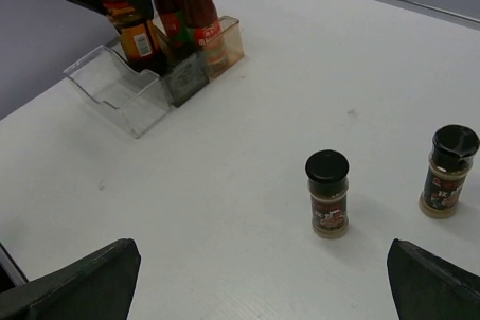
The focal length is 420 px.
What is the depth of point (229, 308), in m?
0.43
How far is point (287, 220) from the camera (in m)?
0.48
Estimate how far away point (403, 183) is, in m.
0.49
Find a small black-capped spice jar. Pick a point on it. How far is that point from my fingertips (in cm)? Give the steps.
Where the fingertips would meet: pixel (260, 247), depth ~ 14.9 cm
Small black-capped spice jar: pixel (325, 166), depth ~ 38.8 cm
Forward = object depth - fingertip depth = 38.8 - 14.9 = 23.9 cm
Right of the fingertips ~ 6.1 cm
Down from the fingertips ~ -4.2 cm
Total distance = sqrt(forward**2 + right**2 + down**2) = sqrt(23.9**2 + 6.1**2 + (-4.2)**2) = 25.0 cm
